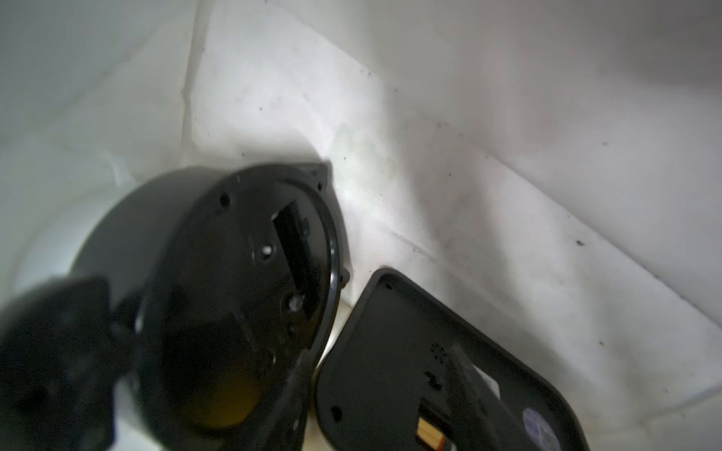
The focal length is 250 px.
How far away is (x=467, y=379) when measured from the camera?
0.078 m

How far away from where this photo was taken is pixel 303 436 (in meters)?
0.091

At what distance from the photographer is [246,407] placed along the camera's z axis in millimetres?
154

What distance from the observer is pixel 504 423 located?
0.211 ft

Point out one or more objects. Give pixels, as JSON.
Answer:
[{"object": "flat black case", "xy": [429, 371]}, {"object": "alarm clock", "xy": [234, 292]}]

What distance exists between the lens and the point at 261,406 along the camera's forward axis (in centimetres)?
7.3

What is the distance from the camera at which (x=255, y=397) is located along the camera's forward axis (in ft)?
0.523
